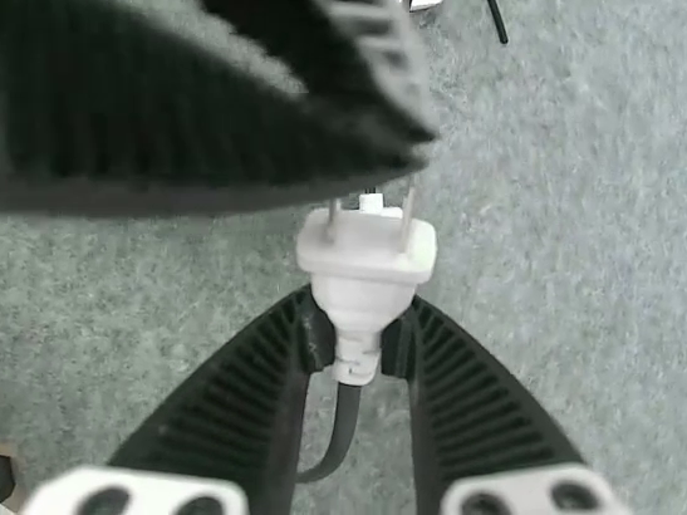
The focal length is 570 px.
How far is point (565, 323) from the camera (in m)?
0.344
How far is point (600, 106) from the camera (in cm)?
34.5
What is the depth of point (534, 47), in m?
0.323
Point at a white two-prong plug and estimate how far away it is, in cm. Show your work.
Location: (368, 266)
Edge pixels: (297, 253), (403, 312)
Size in pixels = √((403 − 297)² + (312 − 253)²) = 121 px
Actual size ≈ 2.6 cm
Depth = focal length × actual size ÷ size in pixels = 570 × 2.6 ÷ 121 = 12.2 cm
